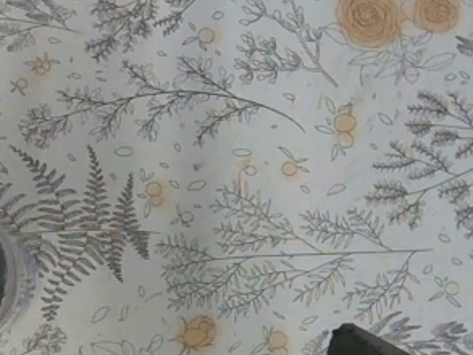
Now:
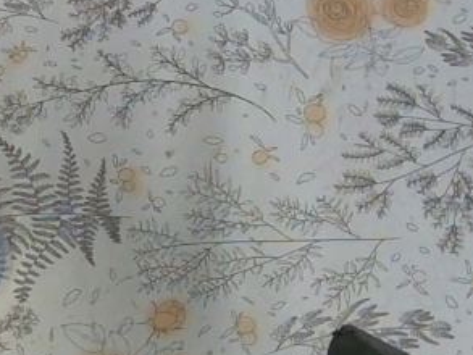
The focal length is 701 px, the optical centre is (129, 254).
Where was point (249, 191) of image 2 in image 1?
[279, 204]
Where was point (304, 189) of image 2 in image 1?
[334, 201]
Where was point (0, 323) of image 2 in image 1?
[28, 342]
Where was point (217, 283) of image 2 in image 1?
[247, 298]
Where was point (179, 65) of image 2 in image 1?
[206, 75]
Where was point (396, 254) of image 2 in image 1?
[428, 265]
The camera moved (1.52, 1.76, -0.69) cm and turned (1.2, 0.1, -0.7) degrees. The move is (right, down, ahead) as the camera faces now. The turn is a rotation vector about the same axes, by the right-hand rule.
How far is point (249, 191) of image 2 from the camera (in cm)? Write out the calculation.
Same point in image 1: (279, 204)
Lens distortion: small
With the camera's turn undone = (279, 204) rotated by (-1.2, -0.1, 0.7) degrees = (278, 221)
Disparity in y = 221 - 191 = 30 px
Pixels from centre = 221 - 254 = -33 px
Depth = (focal length × move down - pixels from centre × move ahead) / disparity = (701 × 1.76 - (-33) × (-0.69)) / 30 = (1233.76 - 22.77) / 30 = 1210.99 / 30 = 40.4 cm
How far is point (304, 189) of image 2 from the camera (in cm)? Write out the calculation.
Same point in image 1: (334, 201)
Lens distortion: small
With the camera's turn undone = (334, 201) rotated by (-1.2, -0.1, 0.7) degrees = (333, 218)
Disparity in x = 333 - 304 = 29 px
Pixels from centre = 333 - 129 = 204 px
Depth = (focal length × move right - pixels from centre × move ahead) / disparity = (701 × 1.52 - 204 × (-0.69)) / 29 = (1065.52 - (-140.76)) / 29 = 1206.28 / 29 = 41.6 cm
